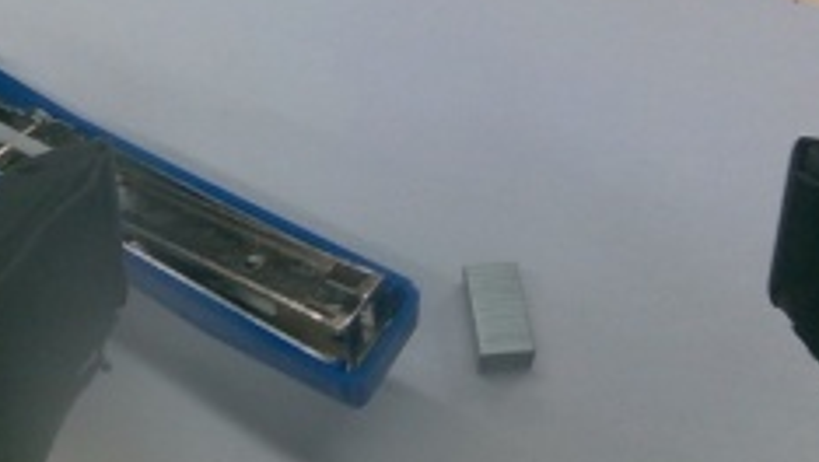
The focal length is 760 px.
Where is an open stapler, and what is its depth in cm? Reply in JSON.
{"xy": [236, 260], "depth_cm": 15.1}
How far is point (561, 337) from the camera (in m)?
0.18
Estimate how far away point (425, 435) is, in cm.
16.2
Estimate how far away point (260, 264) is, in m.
0.15
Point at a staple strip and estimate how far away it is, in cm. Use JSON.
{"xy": [495, 316], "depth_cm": 17.5}
